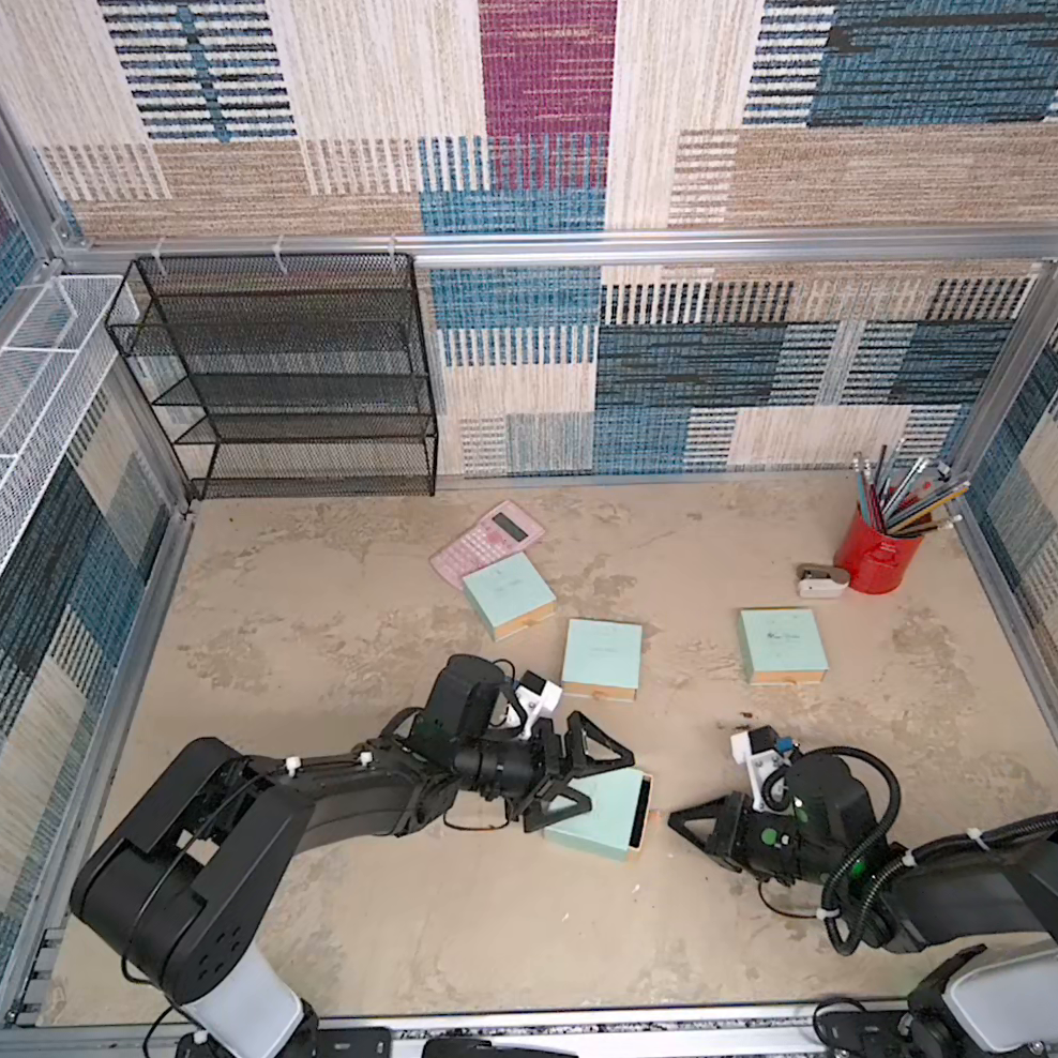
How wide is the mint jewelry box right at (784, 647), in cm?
11.1
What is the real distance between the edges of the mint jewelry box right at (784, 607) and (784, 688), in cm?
10.2
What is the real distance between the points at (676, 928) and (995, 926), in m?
0.341
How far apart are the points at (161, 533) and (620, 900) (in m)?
0.861
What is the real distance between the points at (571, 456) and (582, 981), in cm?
72.5
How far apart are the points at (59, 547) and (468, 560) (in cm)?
49.6
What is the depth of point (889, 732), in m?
0.970
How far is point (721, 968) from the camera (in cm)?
80.7
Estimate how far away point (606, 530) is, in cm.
117.5
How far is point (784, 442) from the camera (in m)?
1.236
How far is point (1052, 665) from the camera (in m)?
1.060
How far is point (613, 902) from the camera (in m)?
0.846
